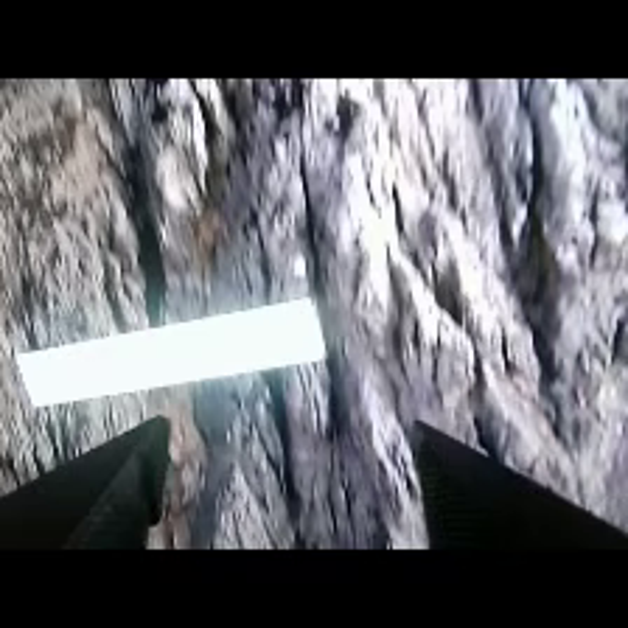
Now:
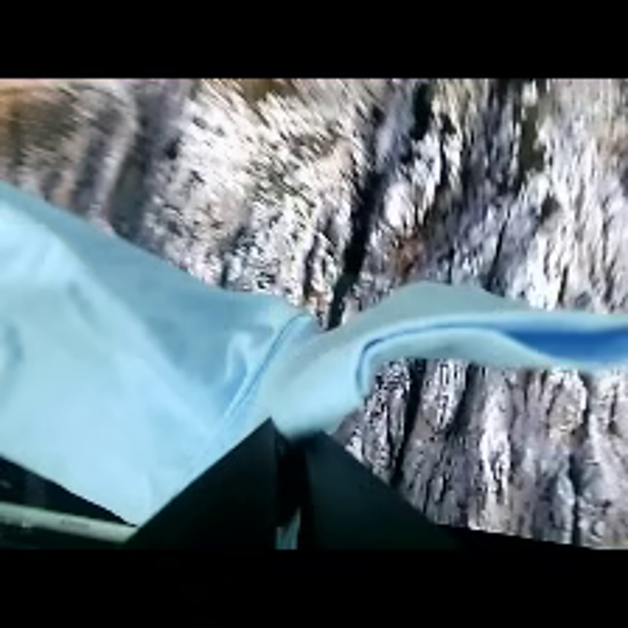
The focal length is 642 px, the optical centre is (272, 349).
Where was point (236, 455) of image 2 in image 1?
on the gripper
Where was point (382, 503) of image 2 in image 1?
on the gripper
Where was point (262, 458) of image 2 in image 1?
on the gripper
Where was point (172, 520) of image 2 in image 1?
on the gripper
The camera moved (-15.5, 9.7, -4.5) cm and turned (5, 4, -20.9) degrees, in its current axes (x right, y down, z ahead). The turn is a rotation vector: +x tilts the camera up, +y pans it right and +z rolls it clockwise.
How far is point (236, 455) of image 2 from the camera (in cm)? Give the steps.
Same point in image 1: it moves with the camera, so can't triangulate
Depth by eye ≈ 13.7 cm
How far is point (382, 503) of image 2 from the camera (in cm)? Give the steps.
Same point in image 1: it moves with the camera, so can't triangulate
Depth by eye ≈ 11.5 cm
